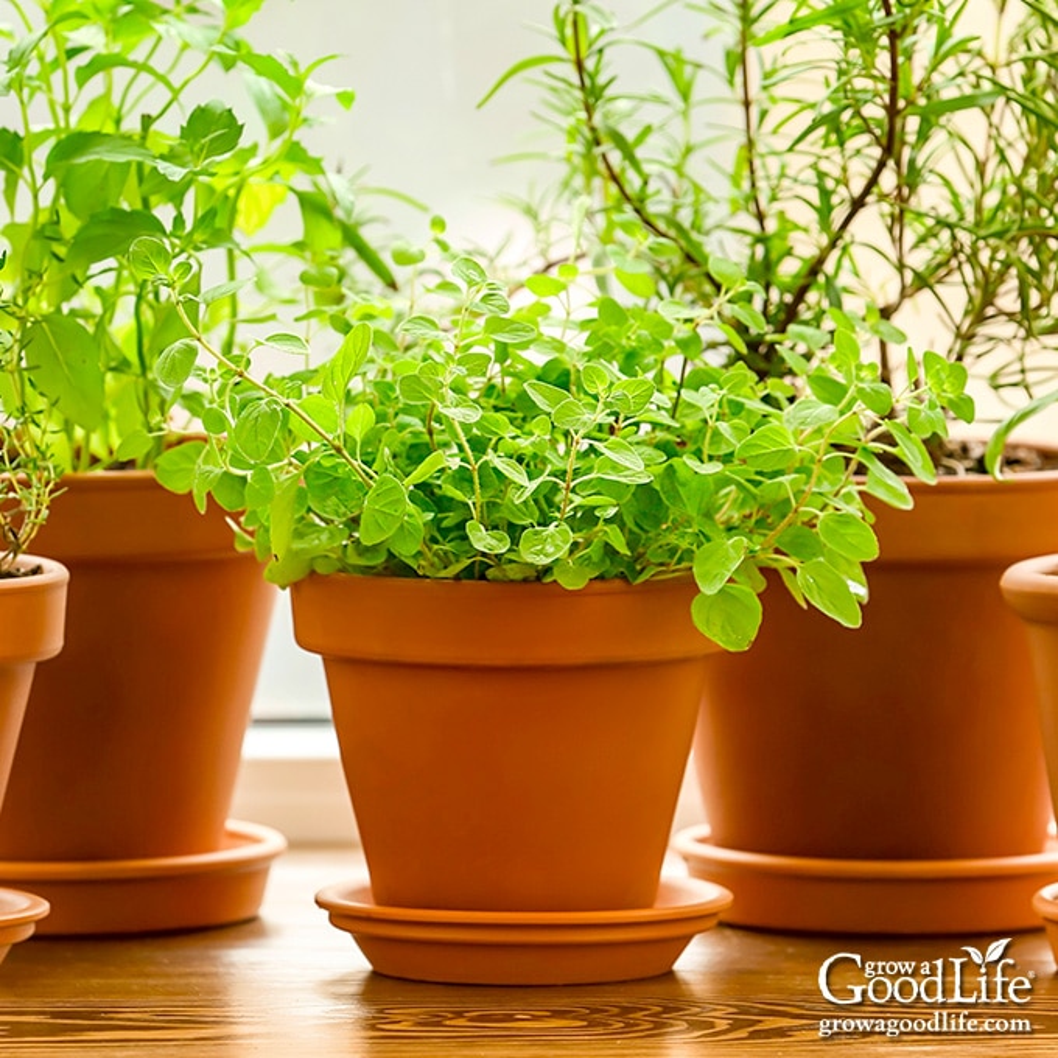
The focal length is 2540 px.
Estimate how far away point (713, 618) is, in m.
0.83
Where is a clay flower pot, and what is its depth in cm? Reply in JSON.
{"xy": [507, 756], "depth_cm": 85.7}
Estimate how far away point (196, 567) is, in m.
0.97
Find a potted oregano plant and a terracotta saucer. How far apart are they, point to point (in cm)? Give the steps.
Potted oregano plant: pixel (525, 582), depth: about 85.7 cm
Terracotta saucer: pixel (528, 937), depth: about 86.2 cm
Gap across the image: about 12.0 cm
Depth gap = 86.2 - 85.7 = 0.5 cm
Total distance = sqrt(gap across the image^2 + depth gap^2) = sqrt(12.0^2 + 0.5^2) = 12.0 cm
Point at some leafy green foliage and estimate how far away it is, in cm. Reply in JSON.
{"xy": [548, 448], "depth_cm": 84.6}
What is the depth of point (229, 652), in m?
0.98
